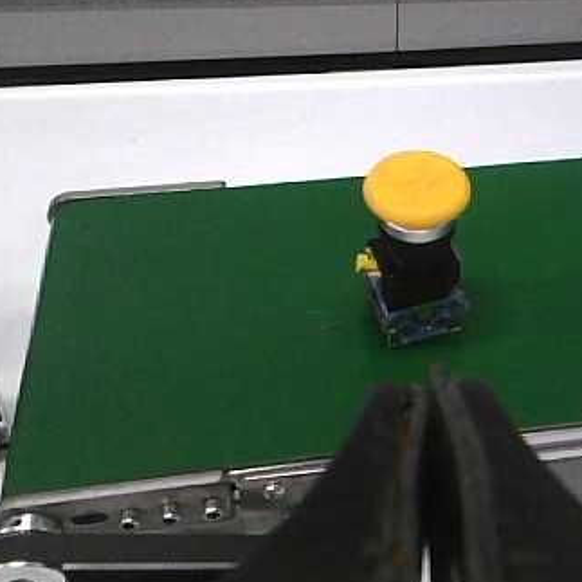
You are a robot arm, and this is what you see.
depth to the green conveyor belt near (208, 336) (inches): 14.0
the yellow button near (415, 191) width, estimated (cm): 3.6
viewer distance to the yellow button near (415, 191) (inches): 12.1
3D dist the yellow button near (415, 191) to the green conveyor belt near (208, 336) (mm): 112
